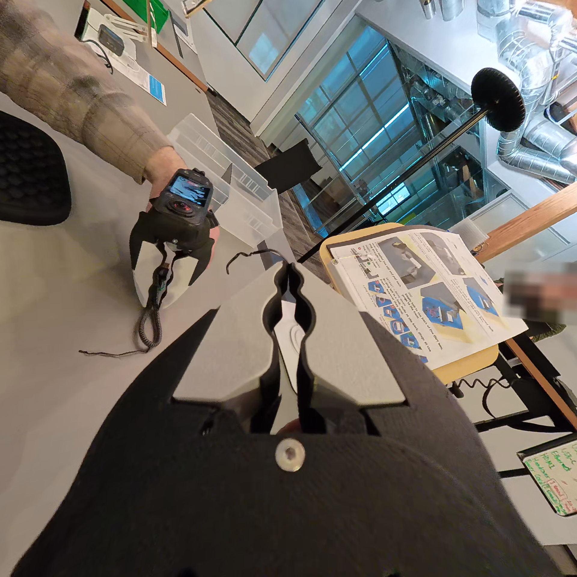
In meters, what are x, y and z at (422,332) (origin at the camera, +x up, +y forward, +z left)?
(-0.078, 0.430, -0.237)

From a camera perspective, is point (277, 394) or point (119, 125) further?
point (277, 394)

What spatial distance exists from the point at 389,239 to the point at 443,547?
0.56 metres

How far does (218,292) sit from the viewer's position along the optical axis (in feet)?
1.50

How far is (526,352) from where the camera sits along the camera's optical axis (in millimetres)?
1202

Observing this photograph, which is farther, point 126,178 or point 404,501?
point 126,178

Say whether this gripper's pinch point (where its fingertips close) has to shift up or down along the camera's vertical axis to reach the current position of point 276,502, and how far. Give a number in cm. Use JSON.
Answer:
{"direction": "down", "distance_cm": 5.3}

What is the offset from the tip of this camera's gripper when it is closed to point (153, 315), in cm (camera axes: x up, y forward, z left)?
(-5.3, 18.2, 18.8)

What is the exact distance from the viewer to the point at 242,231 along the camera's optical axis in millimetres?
601

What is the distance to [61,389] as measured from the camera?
22.7 cm

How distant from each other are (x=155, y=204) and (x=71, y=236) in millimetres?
191

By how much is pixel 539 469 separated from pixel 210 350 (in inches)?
60.10

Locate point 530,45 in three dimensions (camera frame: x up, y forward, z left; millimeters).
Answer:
(2123, 2117, -2117)

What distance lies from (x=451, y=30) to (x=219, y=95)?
3.65 meters

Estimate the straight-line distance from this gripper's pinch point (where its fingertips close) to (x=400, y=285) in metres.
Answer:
0.40

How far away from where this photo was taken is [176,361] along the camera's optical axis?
2.91 inches

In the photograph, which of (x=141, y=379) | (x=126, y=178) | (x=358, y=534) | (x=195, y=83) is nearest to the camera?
(x=358, y=534)

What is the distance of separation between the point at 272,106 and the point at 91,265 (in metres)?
5.56

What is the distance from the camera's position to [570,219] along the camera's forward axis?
2.87 m

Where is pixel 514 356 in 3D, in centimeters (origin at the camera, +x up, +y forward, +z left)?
(-37.4, 133.0, -123.9)

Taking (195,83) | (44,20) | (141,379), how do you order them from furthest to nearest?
1. (195,83)
2. (44,20)
3. (141,379)

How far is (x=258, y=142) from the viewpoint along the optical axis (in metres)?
4.74

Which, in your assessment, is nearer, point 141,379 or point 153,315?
point 141,379

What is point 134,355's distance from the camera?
29.0cm

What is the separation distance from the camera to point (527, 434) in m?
3.06

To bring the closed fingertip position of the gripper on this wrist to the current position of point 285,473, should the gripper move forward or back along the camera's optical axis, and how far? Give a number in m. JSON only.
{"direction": "back", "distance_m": 0.105}

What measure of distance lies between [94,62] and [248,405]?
17.29 inches
